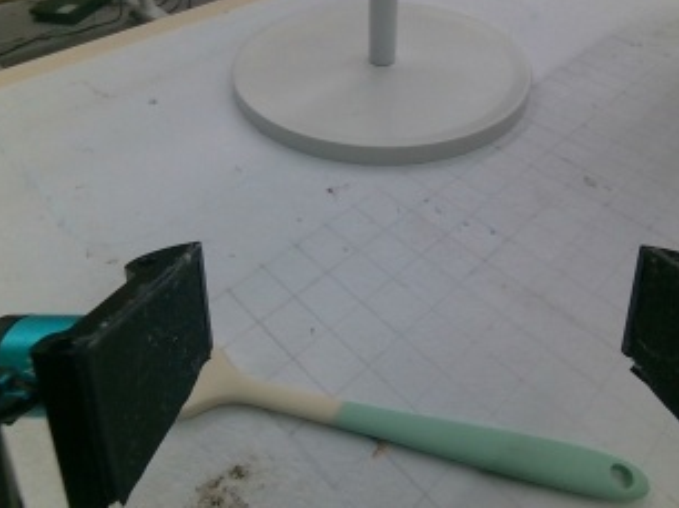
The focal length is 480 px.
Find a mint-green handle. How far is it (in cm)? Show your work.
Position in the image: (578, 469)
Edges: (487, 469), (497, 428)
Apparent size = sqrt((497 - 487)**2 + (469 - 428)**2) = 42 px
True size ~ 1.5 cm
Depth = focal length * true size / apparent size = 480 * 1.5 / 42 = 17.1 cm
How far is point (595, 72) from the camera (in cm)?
35.6
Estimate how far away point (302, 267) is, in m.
0.227
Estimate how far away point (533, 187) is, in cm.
26.7
